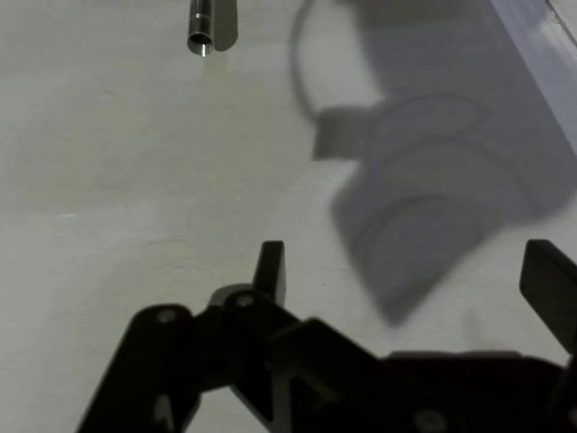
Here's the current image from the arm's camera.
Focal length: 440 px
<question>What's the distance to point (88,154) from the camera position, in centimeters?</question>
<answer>34.6 centimeters</answer>
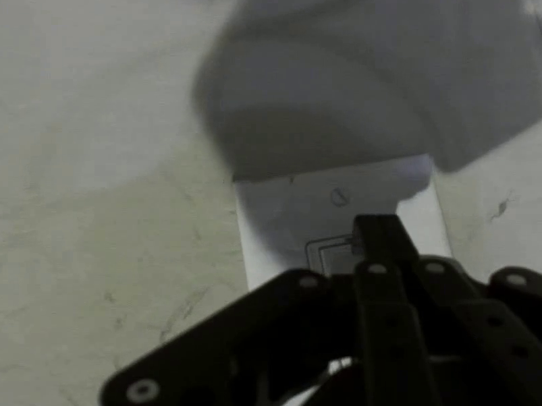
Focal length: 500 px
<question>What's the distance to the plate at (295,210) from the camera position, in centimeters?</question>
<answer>19.1 centimeters</answer>
